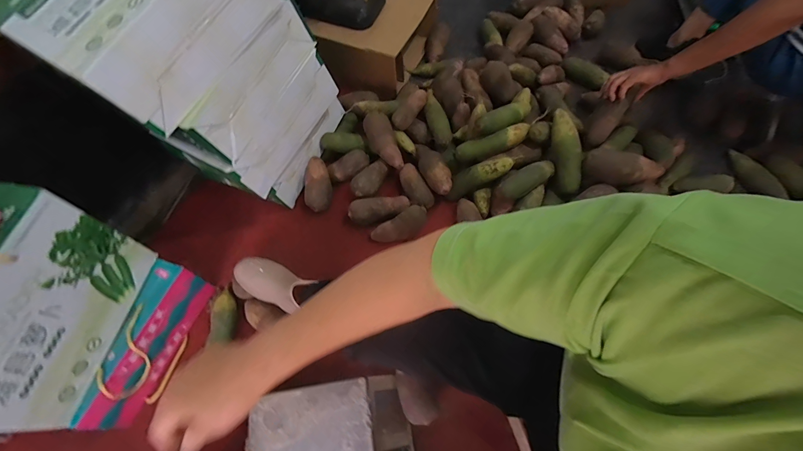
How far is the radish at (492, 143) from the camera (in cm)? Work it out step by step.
Edge pixels: (455, 156), (528, 131)
Actual size ≈ 20.1 cm
Apparent size = √((528 - 455)² + (156 - 131)²) = 77 px
Focal length ≈ 350 px
Depth = focal length · actual size / apparent size = 350 · 20.1 / 77 = 91.4 cm
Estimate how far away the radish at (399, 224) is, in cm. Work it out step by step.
Edge pixels: (372, 240), (425, 208)
Actual size ≈ 16.0 cm
Apparent size = √((425 - 372)² + (240 - 208)²) = 62 px
Depth = focal length · actual size / apparent size = 350 · 16.0 / 62 = 90.3 cm
